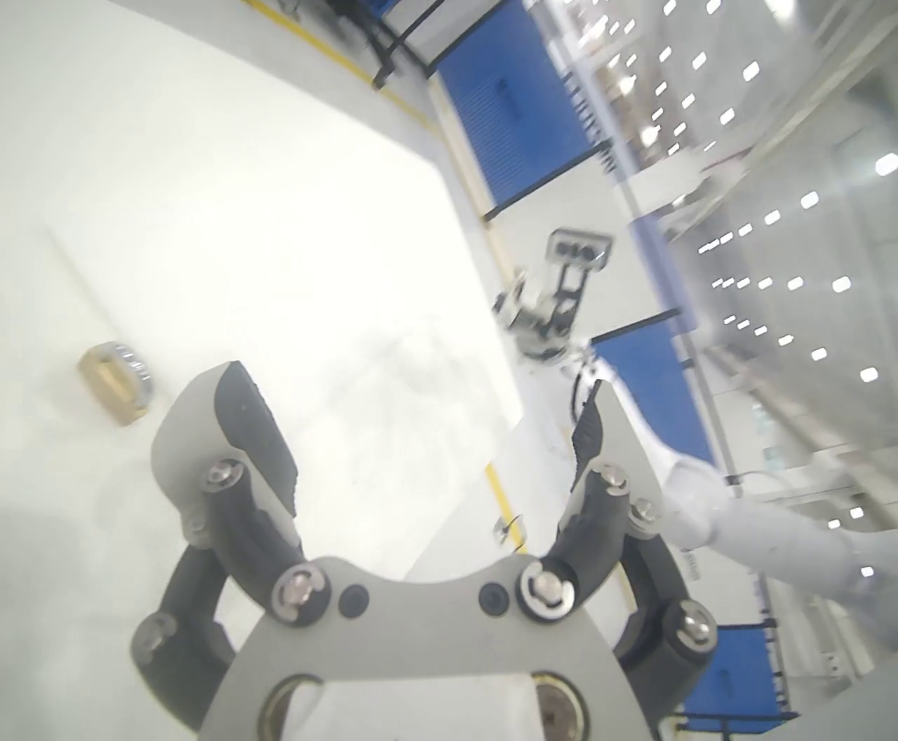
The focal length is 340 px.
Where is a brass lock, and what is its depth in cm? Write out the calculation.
Pixel: (115, 382)
Edge pixels: (95, 346), (144, 415)
Span in the image = √((144 − 95)² + (415 − 346)²) = 85 px
Real span ≈ 4.8 cm
Distance from the camera = focal length × real span / span in the image = 340 × 4.8 / 85 = 19.2 cm
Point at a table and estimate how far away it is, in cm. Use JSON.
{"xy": [247, 244], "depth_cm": 30.1}
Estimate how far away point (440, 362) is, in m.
0.527
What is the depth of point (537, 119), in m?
2.680
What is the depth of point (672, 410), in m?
2.760
